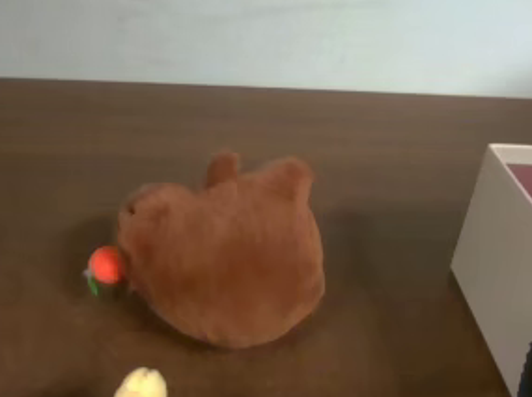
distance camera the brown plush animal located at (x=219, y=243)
About 29.8 centimetres from the camera.

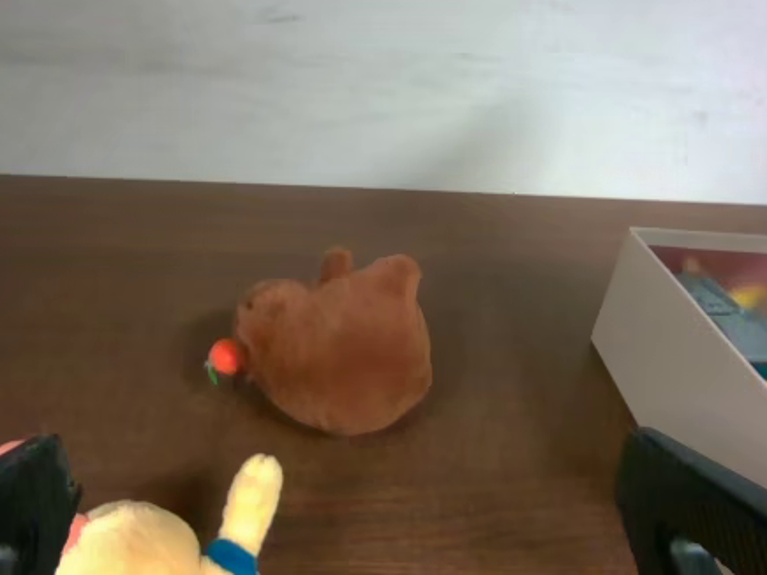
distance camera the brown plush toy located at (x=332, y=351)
About 29.7 centimetres from the camera.

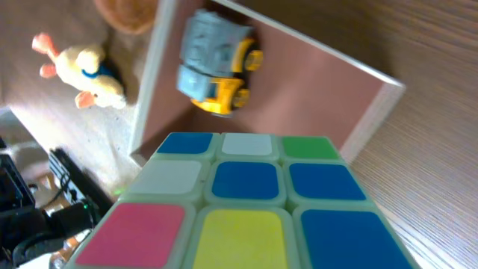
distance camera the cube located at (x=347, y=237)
About 5.5 centimetres from the camera.

